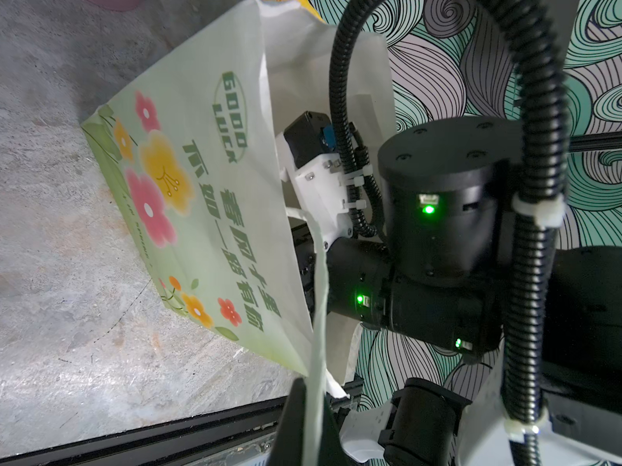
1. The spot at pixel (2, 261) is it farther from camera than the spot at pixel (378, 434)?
No.
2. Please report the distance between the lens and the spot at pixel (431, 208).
~0.106 m.
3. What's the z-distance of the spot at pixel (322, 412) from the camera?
~0.074 m.
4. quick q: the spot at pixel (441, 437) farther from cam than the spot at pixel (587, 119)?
No.
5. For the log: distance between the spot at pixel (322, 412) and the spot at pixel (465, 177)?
~0.087 m.
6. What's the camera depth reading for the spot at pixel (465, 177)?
~0.095 m.
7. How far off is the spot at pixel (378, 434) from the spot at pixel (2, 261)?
~0.422 m.
